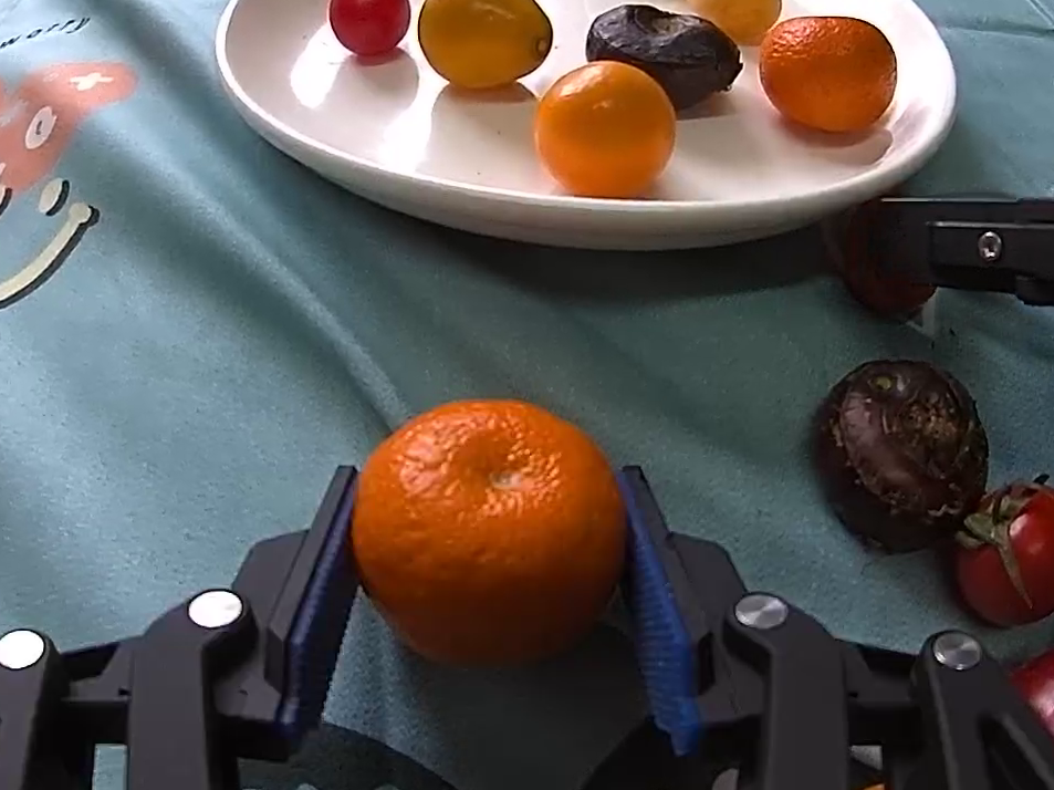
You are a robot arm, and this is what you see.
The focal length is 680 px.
**Question:** teleop here, will the large orange mandarin at 488,527 fit between the pads at 2 centimeters open?
**Answer:** Nope.

**Question:** How far apart are the large orange mandarin at 488,527 and the white plate at 451,157 in real space, point to point (cm)?
**Answer:** 12.6

**Question:** what is distance between the small red tomato at 372,12 and the dark wrinkled fruit at 900,447
Give it in cm.
**Answer:** 20.4

